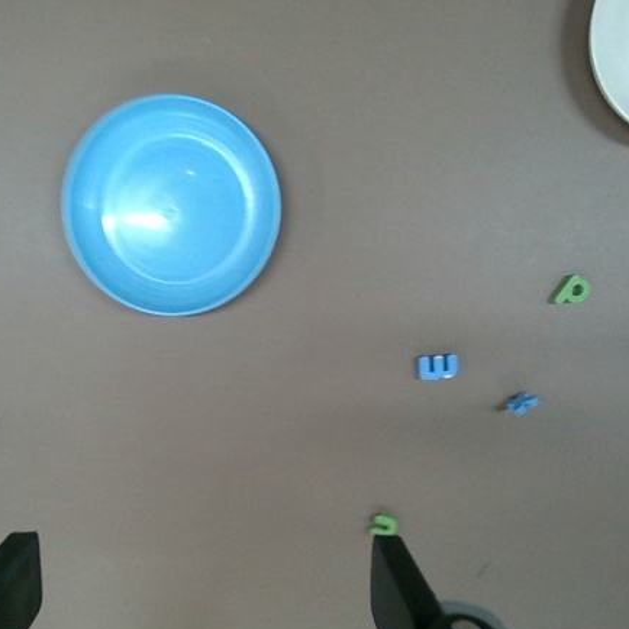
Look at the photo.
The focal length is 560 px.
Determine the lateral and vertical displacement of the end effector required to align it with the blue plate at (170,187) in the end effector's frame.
57 mm to the left, then 187 mm up

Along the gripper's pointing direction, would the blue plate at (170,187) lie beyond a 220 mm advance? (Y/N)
Y

